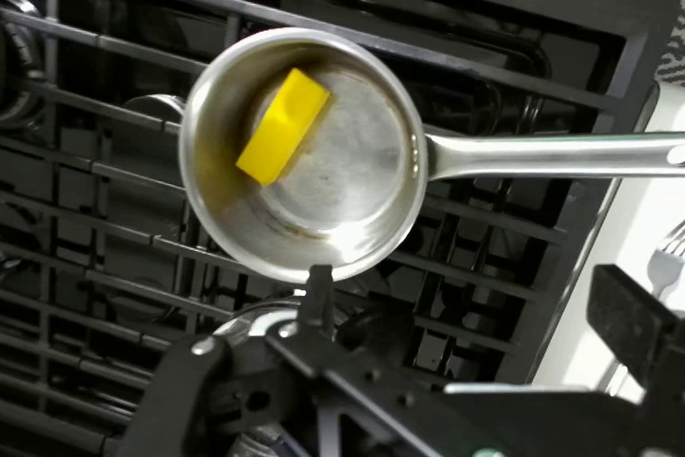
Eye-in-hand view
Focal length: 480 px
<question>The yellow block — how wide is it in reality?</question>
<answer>3.2 cm.</answer>
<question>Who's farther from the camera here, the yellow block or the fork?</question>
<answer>The fork.</answer>
